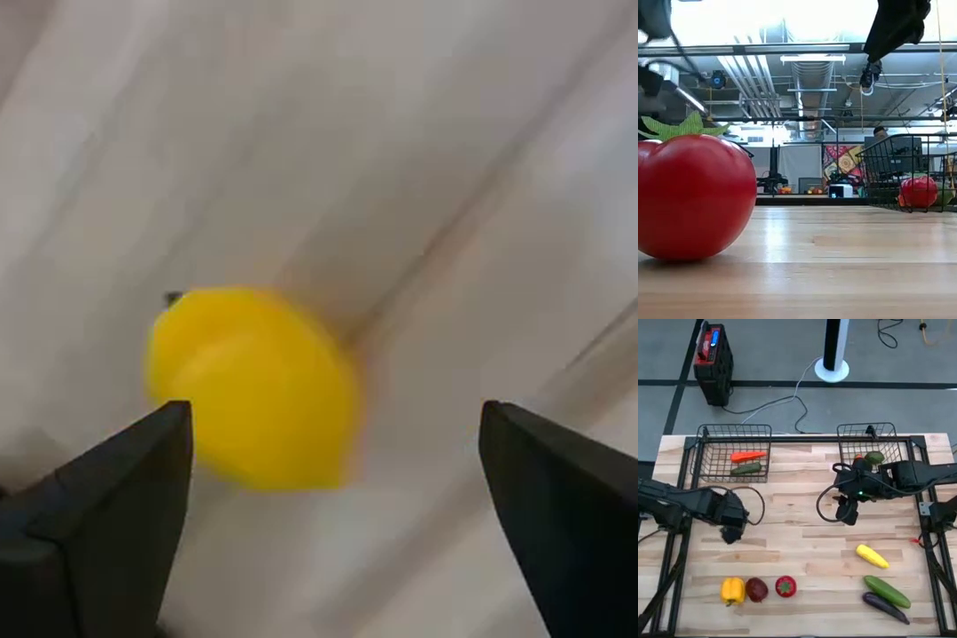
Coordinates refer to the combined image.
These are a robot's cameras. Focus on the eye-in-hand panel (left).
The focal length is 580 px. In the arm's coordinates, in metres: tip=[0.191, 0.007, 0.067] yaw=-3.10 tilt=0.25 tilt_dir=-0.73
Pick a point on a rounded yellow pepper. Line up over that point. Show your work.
Rounded yellow pepper: pixel (254, 385)
Spot straight below the gripper: (363, 342)
Error right in the image ≈ -0.028 m
Error up in the image ≈ -0.006 m
Image right, in the arm's axes = (cos(yaw), sin(yaw)) = (cos(-3.10), sin(-3.10)) = (-0.999, -0.042)
Image up, in the arm's axes = (-sin(yaw), cos(yaw)) = (0.042, -0.999)
Move = error right · image right + error up · image up = -0.028 · (-0.999, -0.042) + (-0.006) · (0.042, -0.999) = (0.028, 0.007) m
New position = tip + move = (0.191, 0.007) + (0.028, 0.007) = (0.219, 0.014) m
Distance to move = √(0.028² + 0.007²) = 0.029 m
Lined up already (within 0.02 m)? 0.029 ≥ 0.02, so no
